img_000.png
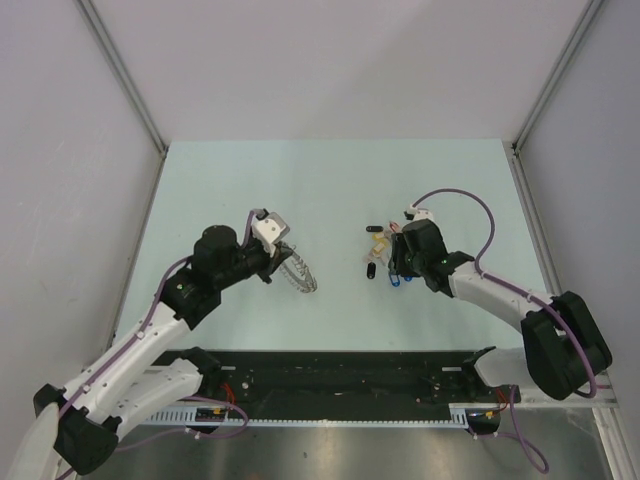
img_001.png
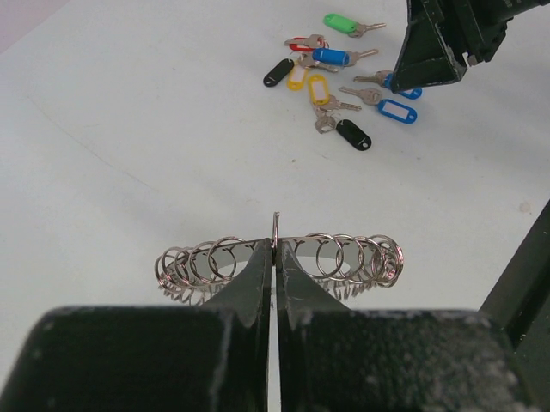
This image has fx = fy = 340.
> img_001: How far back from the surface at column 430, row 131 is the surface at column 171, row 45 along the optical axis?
About 71 millimetres
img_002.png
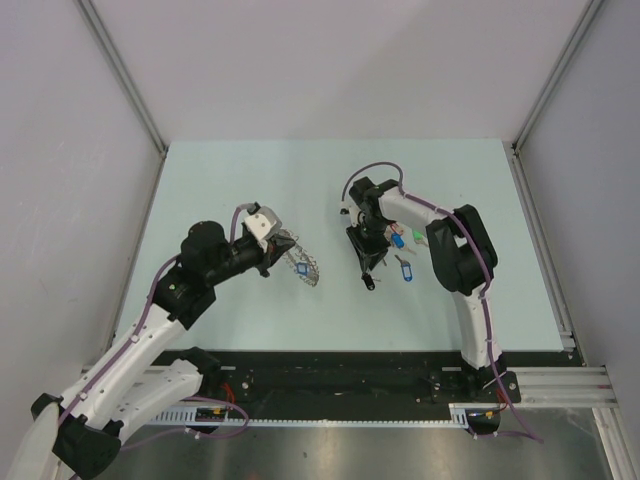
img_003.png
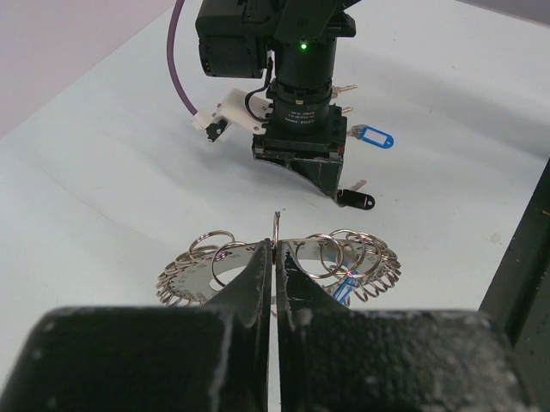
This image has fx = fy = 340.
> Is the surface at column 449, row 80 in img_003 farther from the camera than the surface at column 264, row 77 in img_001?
Yes
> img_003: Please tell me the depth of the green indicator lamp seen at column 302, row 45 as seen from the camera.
About 271 millimetres
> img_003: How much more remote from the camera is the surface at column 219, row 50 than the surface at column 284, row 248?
About 158 millimetres
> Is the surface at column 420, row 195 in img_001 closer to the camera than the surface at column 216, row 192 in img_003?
Yes
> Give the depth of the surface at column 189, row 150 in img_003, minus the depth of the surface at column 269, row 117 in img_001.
75 millimetres
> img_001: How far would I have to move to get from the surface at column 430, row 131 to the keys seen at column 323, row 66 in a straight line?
About 158 millimetres
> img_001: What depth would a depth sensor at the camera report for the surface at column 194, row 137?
About 412 millimetres
